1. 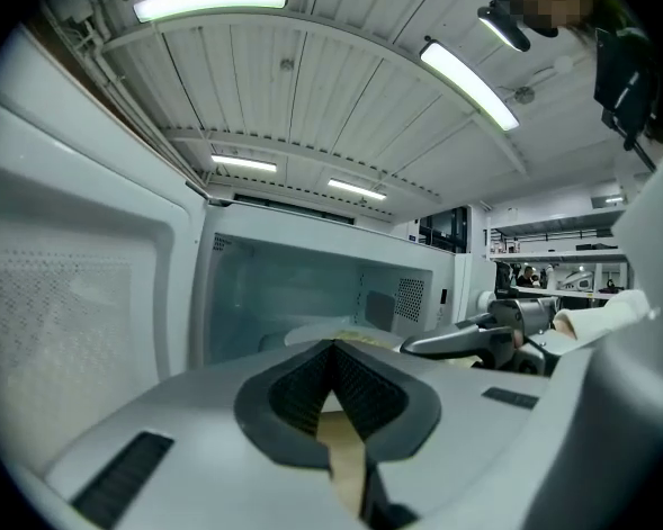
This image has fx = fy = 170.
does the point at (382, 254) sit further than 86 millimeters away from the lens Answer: Yes.
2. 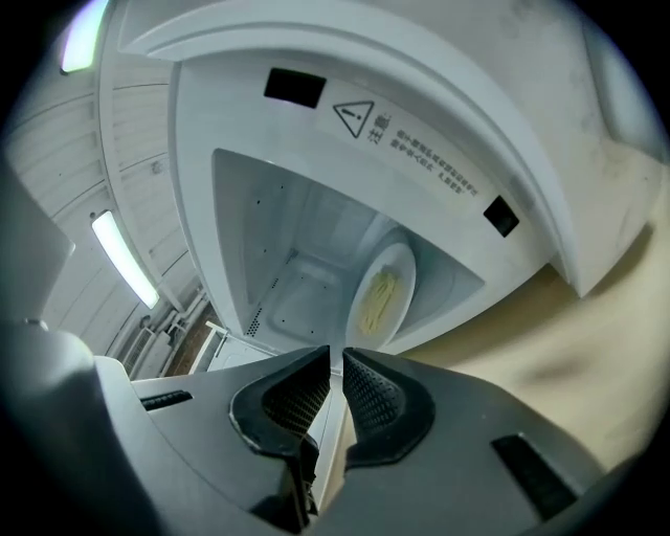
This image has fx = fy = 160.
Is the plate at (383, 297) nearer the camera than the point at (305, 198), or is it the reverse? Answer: The plate at (383, 297) is nearer.
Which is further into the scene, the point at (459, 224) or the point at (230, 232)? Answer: I'd go with the point at (230, 232).
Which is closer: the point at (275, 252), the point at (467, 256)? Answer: That's the point at (467, 256).
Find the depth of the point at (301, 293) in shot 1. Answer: It's 450 millimeters away.
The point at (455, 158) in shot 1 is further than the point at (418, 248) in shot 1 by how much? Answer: 1759 millimeters, approximately.
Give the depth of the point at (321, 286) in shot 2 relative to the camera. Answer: Close to 389 millimeters.
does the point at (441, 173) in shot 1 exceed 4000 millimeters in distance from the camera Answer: No.
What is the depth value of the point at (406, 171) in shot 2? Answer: About 55 millimeters.
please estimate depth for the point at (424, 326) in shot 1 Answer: Estimated at 227 millimeters.
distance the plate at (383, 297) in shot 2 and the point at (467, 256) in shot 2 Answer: About 108 millimeters, straight-line.
